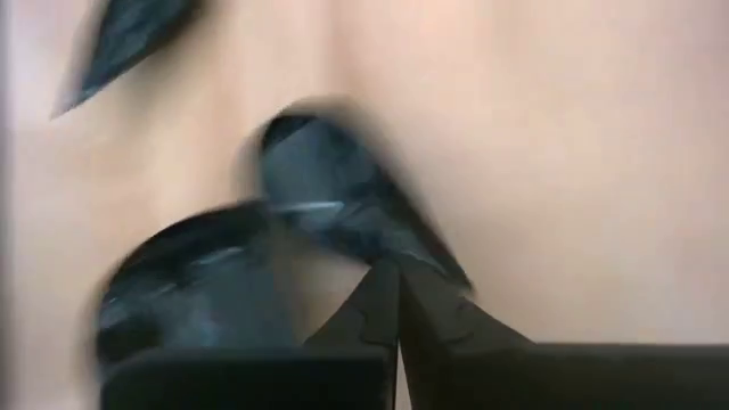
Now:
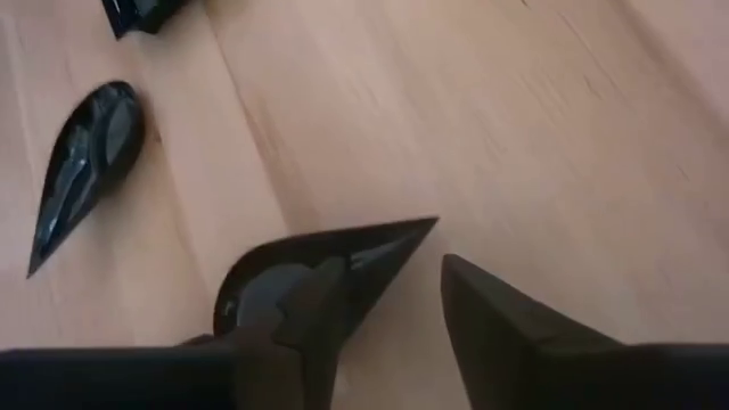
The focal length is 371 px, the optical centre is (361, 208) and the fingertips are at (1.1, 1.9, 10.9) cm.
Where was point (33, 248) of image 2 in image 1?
[70, 85]
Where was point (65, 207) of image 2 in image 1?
[121, 46]
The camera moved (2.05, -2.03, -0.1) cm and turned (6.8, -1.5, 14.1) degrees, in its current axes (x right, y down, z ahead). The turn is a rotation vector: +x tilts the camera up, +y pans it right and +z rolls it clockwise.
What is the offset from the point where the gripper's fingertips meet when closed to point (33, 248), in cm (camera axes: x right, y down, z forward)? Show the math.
In image 1: (70, 85)
Lens distortion: small
With the camera's turn undone = (70, 85) rotated by (-6.8, 1.5, -14.1) degrees = (76, 203)
Parallax in y = 203 − 248 = -45 px
Pixels from centre = 203 − 208 = -5 px
Depth = (focal length × move down − pixels from centre × move ahead) ÷ parallax = (371 × (-2.03) − (-5) × (-0.1)) ÷ (-45) = (-753.13 − 0.5) ÷ (-45) = -753.63 ÷ (-45) = 16.7 cm
Right of the camera ≈ -15.0 cm
Down from the camera ≈ 1.9 cm
Offset = (right, down, depth) − fingertips = (-15.0, 1.9, 16.7) − (1.1, 1.9, 10.9) = (-16.1, 0.0, 5.8) cm
If I closed now, would that point be between the fingertips? no
